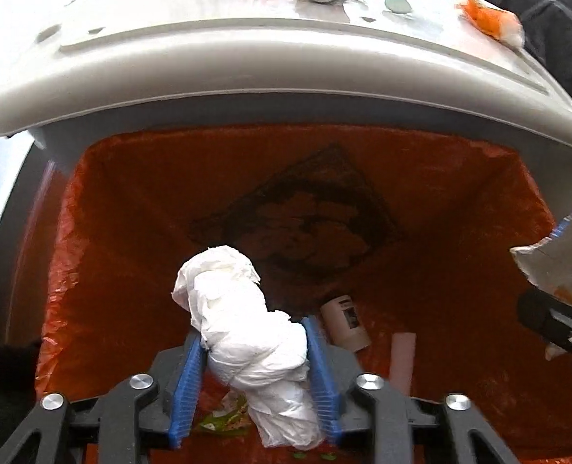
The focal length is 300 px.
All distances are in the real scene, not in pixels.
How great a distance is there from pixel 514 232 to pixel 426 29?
20.6 centimetres

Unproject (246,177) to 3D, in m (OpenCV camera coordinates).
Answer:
(-0.028, -0.040, 0.217)

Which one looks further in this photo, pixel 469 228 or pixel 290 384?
pixel 469 228

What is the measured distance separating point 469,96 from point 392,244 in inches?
7.01

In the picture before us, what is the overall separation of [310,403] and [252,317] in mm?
38

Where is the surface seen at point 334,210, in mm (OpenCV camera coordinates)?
(42, -19, 258)

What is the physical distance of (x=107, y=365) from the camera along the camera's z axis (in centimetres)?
14.1

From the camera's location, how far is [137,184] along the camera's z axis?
7.78 inches

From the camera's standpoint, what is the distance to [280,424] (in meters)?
0.10

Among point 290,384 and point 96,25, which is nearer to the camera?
point 290,384

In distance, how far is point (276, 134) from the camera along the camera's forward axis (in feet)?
0.63

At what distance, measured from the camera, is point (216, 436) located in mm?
309

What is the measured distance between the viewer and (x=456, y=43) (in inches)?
8.54

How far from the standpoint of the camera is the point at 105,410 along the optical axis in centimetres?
5.5

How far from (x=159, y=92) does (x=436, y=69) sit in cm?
17.0

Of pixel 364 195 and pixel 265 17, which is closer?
pixel 265 17

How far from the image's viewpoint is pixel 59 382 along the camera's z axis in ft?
0.32
